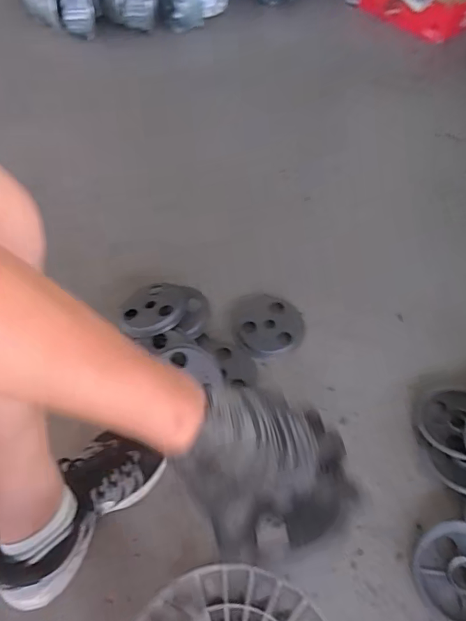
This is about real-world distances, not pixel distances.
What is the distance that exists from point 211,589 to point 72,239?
2.772 ft

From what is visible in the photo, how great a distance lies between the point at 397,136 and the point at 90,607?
109.4cm

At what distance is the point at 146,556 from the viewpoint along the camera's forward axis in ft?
2.134

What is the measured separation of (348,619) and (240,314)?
0.475 metres

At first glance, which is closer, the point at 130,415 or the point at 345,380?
the point at 130,415

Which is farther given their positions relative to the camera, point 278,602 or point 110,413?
point 278,602

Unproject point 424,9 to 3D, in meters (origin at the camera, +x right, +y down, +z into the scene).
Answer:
(0.505, -0.792, 1.304)

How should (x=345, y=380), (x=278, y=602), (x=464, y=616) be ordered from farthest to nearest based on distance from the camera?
(x=345, y=380) > (x=464, y=616) > (x=278, y=602)

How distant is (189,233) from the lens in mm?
1118

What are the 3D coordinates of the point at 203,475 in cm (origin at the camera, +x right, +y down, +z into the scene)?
(-2.2, 12.3, 34.9)

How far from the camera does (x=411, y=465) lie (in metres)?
0.707

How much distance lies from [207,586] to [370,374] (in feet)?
1.517

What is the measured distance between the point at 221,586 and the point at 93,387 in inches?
10.07

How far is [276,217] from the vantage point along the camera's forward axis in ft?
3.715

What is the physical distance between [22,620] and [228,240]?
826 mm

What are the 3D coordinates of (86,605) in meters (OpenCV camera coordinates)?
(-0.194, 0.391, 0.615)

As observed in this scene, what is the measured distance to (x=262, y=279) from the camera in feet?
3.908

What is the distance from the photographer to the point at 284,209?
112.6cm

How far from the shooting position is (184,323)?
782 millimetres

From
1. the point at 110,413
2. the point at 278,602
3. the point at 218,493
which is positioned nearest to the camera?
the point at 110,413

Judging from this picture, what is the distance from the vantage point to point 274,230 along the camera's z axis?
1.142 metres

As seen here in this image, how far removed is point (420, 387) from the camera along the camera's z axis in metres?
0.771

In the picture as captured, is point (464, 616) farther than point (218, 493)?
Yes
